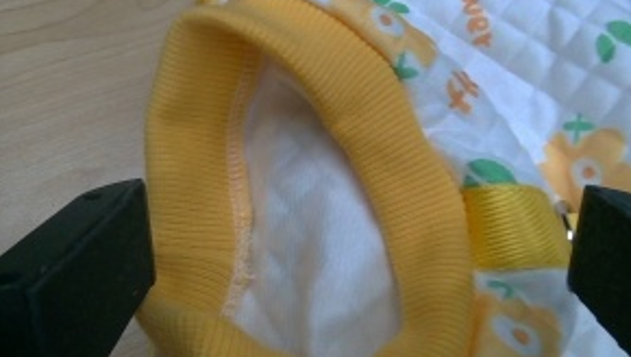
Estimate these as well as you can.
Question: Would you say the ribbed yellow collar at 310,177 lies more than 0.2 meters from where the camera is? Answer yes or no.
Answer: No

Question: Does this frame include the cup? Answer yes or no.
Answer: No

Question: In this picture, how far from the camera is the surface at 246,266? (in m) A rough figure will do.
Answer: 0.12

